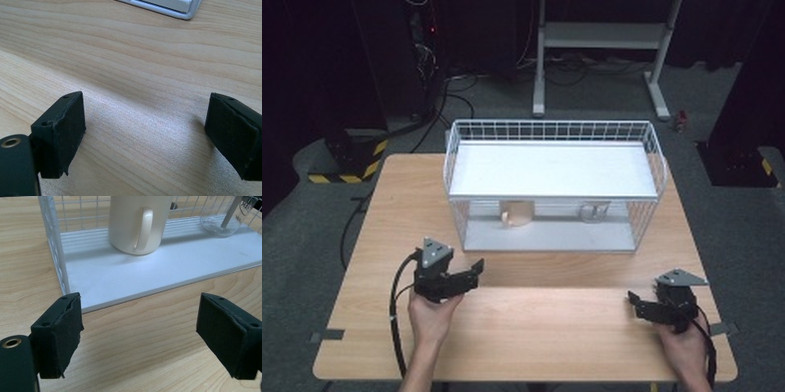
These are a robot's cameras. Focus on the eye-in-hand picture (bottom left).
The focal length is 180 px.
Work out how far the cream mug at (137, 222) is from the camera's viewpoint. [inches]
Close to 8.6 inches.
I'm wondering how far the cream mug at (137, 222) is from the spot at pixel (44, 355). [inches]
About 7.5 inches apart.
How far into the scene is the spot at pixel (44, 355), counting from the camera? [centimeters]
6.9 centimeters.
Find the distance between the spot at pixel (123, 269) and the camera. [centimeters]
Close to 24.7 centimeters.
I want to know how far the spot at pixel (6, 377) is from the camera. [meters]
Close to 0.048 meters.
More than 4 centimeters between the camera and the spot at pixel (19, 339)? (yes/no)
yes
